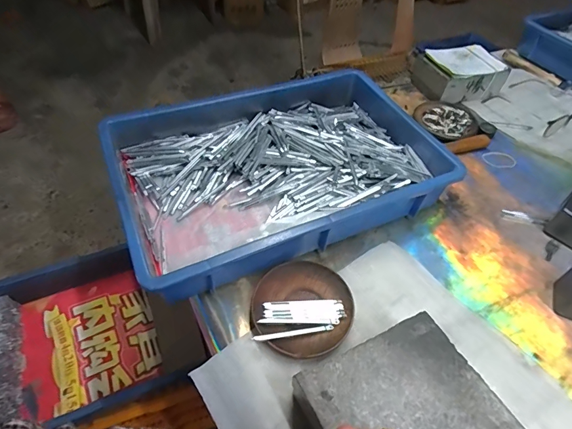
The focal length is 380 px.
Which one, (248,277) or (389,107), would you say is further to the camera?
(389,107)

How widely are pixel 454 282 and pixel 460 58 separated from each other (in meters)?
0.472

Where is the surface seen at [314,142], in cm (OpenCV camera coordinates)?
(4.3, -10.9, 58.0)

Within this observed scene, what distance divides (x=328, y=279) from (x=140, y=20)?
1.649 m

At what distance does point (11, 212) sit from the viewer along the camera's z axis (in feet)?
3.745

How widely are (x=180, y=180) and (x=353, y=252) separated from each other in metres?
0.262

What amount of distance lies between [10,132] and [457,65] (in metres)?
1.433

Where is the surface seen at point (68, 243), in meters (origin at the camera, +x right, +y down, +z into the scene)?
(-0.631, 0.085, 1.109)

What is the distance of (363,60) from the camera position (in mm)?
1046

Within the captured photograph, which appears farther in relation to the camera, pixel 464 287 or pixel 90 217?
pixel 90 217

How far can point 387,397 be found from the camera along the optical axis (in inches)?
13.29

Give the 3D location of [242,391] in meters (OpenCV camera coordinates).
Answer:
(-0.045, 0.184, 0.396)

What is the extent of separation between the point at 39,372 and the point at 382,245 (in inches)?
23.91

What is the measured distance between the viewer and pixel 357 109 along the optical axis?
65.9 centimetres

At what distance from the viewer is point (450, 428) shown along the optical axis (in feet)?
1.061

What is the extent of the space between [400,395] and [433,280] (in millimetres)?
184

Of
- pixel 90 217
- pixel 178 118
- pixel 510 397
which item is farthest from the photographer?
pixel 90 217

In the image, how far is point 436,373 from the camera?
352mm

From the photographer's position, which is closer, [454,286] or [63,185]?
[454,286]

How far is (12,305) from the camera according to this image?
69.9 centimetres

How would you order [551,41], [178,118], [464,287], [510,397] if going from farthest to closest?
1. [551,41]
2. [178,118]
3. [464,287]
4. [510,397]

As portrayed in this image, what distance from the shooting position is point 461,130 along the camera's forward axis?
2.217ft

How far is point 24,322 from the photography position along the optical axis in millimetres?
697
